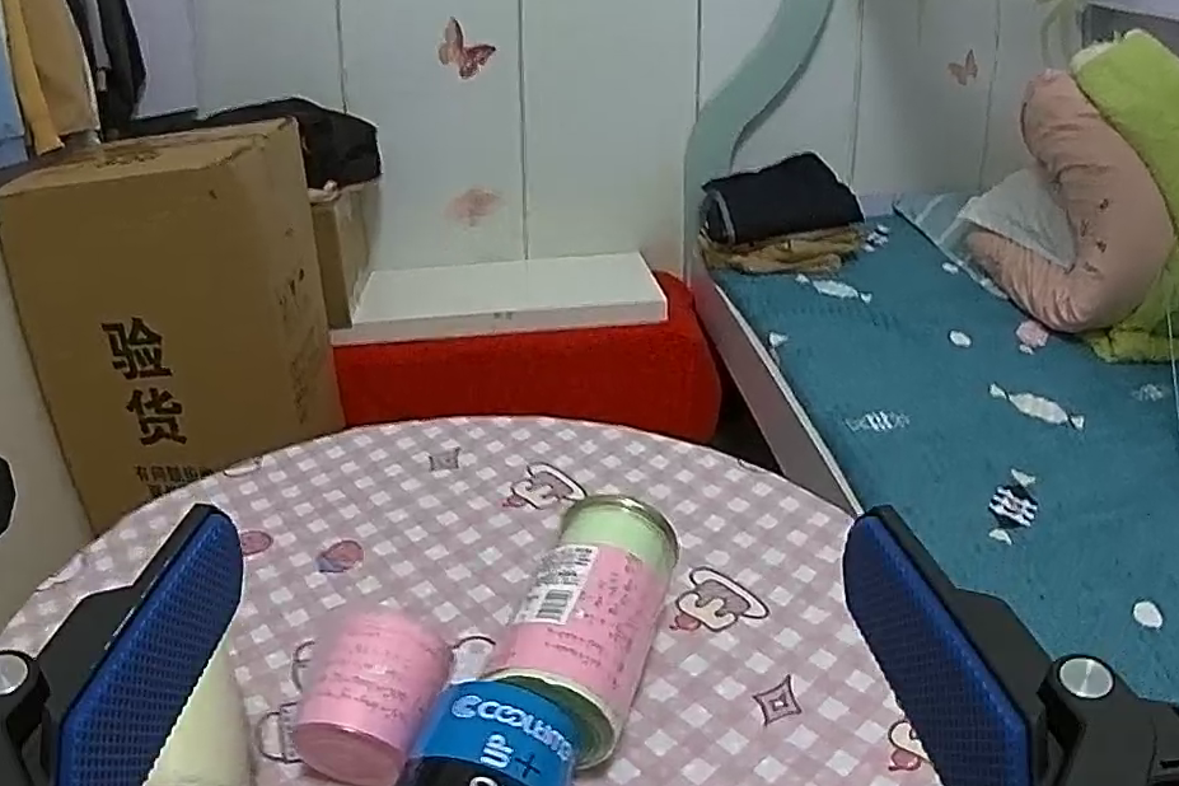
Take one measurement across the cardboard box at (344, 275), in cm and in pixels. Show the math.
True size ≈ 27.9 cm
Edges: (344, 187), (344, 327)
Apparent size = 327 − 187 = 140 px
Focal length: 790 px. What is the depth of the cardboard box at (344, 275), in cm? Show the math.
Depth = focal length × true size ÷ apparent size = 790 × 27.9 ÷ 140 = 157.4 cm
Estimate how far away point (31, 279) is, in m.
1.037
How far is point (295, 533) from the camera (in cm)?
48.3
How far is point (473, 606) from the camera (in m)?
0.421
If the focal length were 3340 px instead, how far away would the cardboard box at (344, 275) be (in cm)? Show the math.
Depth = focal length × true size ÷ apparent size = 3340 × 27.9 ÷ 140 = 665.6 cm
